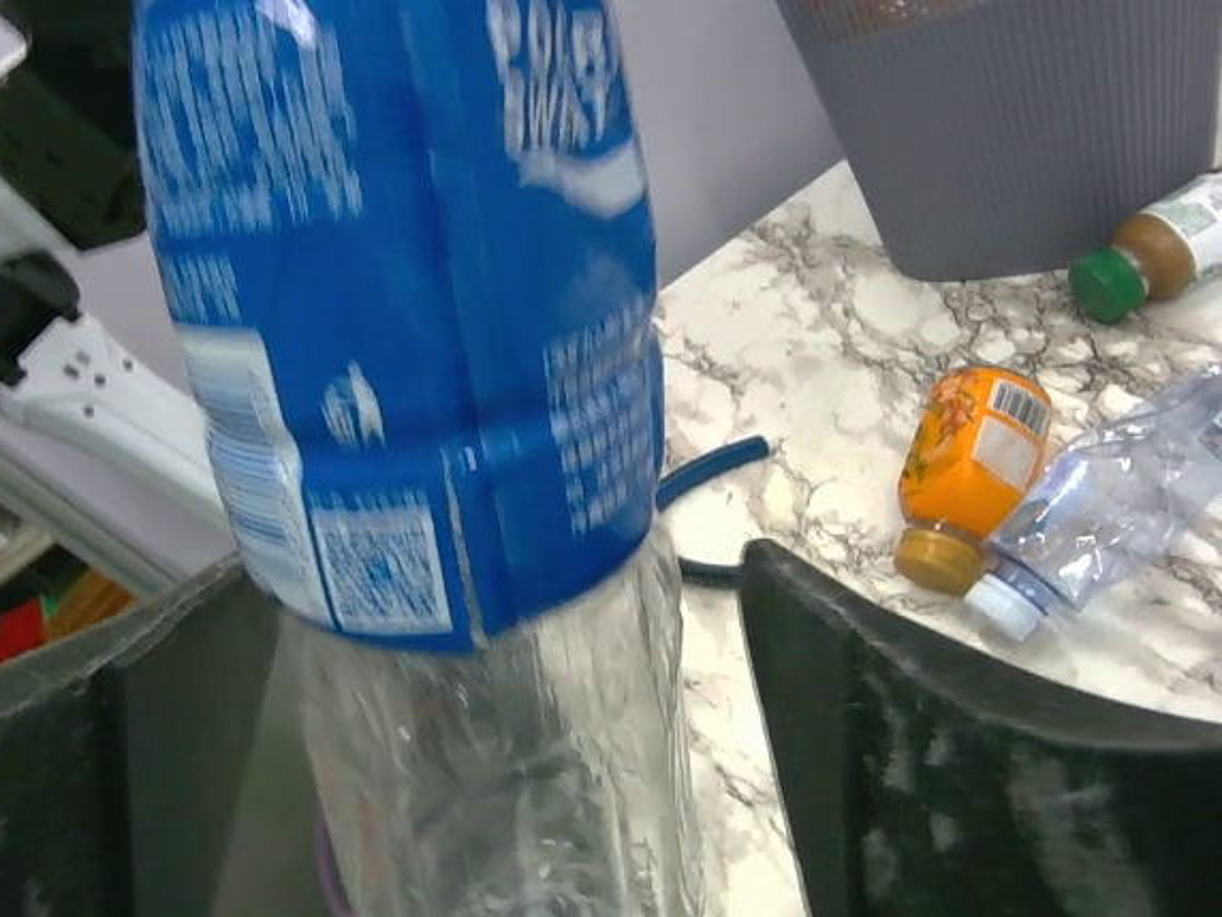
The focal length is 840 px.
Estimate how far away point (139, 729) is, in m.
0.10
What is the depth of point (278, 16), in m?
0.07
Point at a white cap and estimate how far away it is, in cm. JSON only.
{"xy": [992, 595], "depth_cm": 39.9}
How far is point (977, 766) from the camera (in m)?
0.07
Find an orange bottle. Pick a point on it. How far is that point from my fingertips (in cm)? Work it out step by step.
Where the fingertips would meet: at (512, 561), depth: about 14.9 cm
Orange bottle: at (977, 449), depth: about 42.4 cm
Forward = object depth - fingertip depth = 42.4 - 14.9 = 27.5 cm
Right of the fingertips: about 22.6 cm
Down from the fingertips: about -2.0 cm
Distance = sqrt(forward^2 + right^2 + down^2) = sqrt(27.5^2 + 22.6^2 + (-2.0)^2) = 35.7 cm
